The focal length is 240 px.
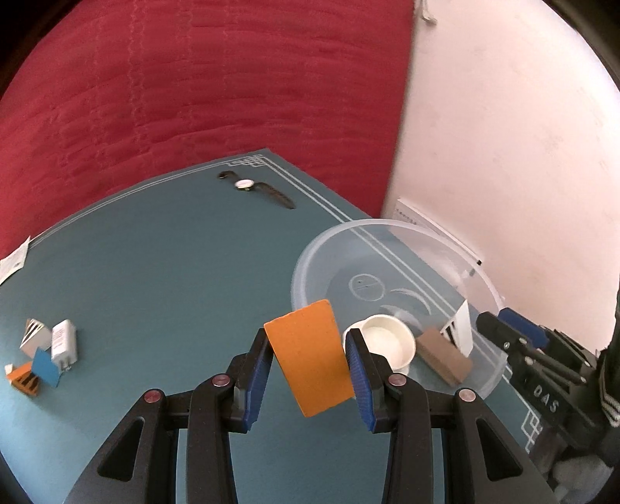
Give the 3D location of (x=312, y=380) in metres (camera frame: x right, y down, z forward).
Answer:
(0.000, 0.050, 0.103)

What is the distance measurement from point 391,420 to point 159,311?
0.223 meters

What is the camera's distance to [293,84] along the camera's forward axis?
1.433ft

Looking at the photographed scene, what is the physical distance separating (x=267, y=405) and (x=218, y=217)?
25.3 cm

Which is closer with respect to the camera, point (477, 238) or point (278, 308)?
point (278, 308)

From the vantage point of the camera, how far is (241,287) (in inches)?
9.12

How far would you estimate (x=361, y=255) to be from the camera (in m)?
0.276

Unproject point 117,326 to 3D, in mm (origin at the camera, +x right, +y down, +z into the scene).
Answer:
(-197, 55, 179)

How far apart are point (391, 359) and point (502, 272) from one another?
682 millimetres

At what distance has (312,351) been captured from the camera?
0.335 feet

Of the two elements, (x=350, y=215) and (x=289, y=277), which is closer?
(x=289, y=277)

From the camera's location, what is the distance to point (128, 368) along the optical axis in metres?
0.154

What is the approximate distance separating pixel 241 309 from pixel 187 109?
1.451 feet

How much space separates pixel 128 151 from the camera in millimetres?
338

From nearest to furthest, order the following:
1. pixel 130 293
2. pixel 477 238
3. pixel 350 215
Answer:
pixel 130 293 → pixel 350 215 → pixel 477 238

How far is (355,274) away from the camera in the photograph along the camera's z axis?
255mm

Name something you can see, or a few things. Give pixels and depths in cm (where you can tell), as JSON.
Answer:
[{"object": "orange block", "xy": [308, 359], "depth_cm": 10.2}, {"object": "wristwatch", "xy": [254, 185], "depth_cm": 36.0}, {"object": "clear plastic bowl", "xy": [391, 233]}, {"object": "white charger", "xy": [64, 345]}]

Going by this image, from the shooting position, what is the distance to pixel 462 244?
2.254ft
